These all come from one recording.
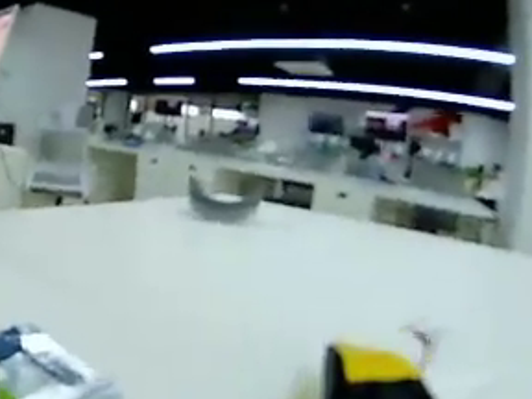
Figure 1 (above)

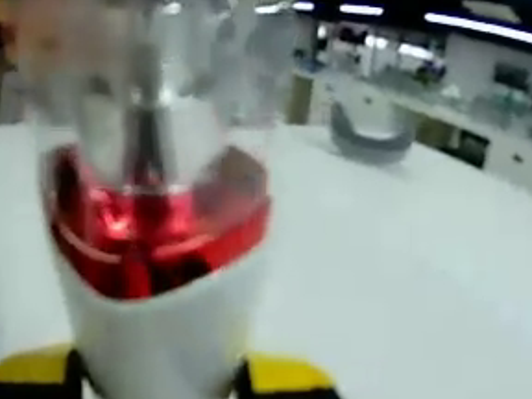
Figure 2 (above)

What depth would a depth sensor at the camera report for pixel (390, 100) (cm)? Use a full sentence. Pixel (390, 100) sits 251.8 cm from the camera.
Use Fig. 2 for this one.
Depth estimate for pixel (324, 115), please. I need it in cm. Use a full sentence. Pixel (324, 115) sits 287.2 cm from the camera.
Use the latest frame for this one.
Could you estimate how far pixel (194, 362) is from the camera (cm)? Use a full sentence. The depth of pixel (194, 362) is 7.8 cm.
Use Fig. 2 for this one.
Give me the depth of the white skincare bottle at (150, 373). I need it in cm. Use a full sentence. From where the picture was taken, the white skincare bottle at (150, 373) is about 7.6 cm away.
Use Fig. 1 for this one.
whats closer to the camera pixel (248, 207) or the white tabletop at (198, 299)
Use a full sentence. Pixel (248, 207) and the white tabletop at (198, 299) differ in depth, and the closer of them is the white tabletop at (198, 299).
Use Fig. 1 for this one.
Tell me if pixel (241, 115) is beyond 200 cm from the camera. yes
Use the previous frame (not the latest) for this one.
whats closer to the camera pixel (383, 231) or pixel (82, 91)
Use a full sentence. Out of pixel (383, 231) and pixel (82, 91), closest to the camera is pixel (383, 231).
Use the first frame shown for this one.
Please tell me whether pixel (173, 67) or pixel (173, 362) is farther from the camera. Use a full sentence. Between pixel (173, 67) and pixel (173, 362), the greater distance from the camera belongs to pixel (173, 67).
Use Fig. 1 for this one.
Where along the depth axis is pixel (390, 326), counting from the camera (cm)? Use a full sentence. The distance from the camera to pixel (390, 326) is 43.4 cm.
